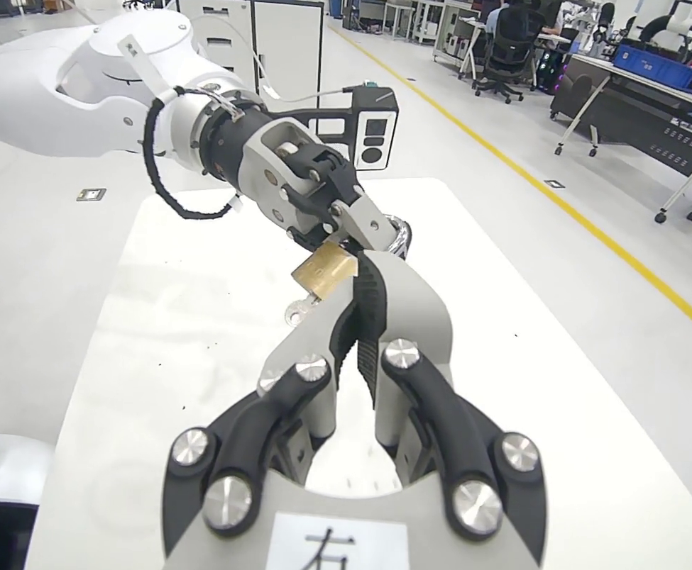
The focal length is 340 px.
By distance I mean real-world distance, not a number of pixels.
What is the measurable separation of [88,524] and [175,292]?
0.914 feet

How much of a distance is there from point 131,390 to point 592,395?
0.513m

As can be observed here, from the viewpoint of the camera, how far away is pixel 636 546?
268 millimetres

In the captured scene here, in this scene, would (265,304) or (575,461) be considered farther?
(265,304)

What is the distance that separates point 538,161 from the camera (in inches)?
102.74

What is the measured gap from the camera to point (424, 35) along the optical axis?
5.461 m

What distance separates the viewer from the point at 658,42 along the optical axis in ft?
8.463

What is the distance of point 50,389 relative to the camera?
1081 millimetres

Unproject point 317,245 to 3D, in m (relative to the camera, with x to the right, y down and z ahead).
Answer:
(-0.018, -0.028, 0.234)

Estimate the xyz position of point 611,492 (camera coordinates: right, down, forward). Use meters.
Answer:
(0.247, 0.193, 0.300)

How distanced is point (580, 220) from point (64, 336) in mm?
2715

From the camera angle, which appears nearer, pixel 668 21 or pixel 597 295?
pixel 597 295

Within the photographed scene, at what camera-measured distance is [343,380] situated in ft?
1.240

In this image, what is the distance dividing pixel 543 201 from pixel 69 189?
3057 mm

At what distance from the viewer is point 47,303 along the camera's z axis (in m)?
1.341

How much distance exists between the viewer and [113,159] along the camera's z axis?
2.300 m

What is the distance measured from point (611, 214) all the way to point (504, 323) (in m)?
2.284

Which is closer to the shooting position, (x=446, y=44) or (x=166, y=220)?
(x=166, y=220)

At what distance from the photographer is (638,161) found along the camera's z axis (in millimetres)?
2732

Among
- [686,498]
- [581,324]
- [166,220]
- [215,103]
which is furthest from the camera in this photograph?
[581,324]

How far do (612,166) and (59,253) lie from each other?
3.833 meters

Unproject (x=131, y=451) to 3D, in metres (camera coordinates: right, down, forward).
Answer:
(-0.207, 0.163, 0.315)

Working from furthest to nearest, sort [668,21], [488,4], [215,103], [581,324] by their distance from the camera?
1. [488,4]
2. [668,21]
3. [581,324]
4. [215,103]
